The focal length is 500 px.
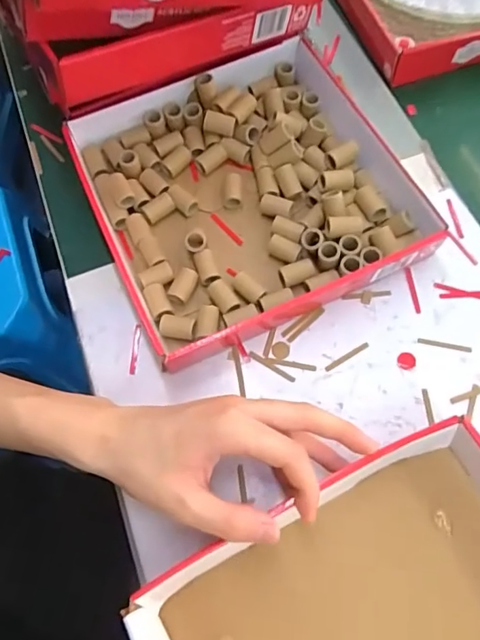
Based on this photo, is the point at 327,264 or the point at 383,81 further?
the point at 383,81

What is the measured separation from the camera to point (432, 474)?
0.338 m

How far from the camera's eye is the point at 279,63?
45.6cm

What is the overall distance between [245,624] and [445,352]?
23.5 cm

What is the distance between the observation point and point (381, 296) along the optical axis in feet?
1.301

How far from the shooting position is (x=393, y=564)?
0.320 metres

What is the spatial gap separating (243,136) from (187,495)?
305mm

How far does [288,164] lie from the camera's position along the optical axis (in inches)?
16.19

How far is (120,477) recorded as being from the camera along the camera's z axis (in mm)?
300

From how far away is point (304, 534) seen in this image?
32.9 centimetres

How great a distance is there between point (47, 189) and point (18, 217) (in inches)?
16.59

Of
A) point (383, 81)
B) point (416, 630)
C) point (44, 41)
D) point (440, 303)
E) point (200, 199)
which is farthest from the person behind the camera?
point (383, 81)

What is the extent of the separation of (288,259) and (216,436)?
16.7cm

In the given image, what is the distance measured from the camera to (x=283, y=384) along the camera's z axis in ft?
1.230

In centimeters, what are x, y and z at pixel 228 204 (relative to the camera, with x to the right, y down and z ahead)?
(-1.0, -9.8, 42.3)

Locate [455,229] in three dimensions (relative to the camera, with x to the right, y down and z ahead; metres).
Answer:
(0.183, -0.077, 0.424)

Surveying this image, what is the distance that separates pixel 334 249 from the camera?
1.256 ft

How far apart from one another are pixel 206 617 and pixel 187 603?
15mm

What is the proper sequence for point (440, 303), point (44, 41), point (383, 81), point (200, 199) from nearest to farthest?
1. point (44, 41)
2. point (440, 303)
3. point (200, 199)
4. point (383, 81)

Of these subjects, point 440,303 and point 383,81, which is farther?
point 383,81

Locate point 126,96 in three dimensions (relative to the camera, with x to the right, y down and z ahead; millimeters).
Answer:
(-96, -189, 421)

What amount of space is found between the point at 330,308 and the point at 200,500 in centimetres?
18.5

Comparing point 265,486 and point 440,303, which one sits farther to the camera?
point 440,303
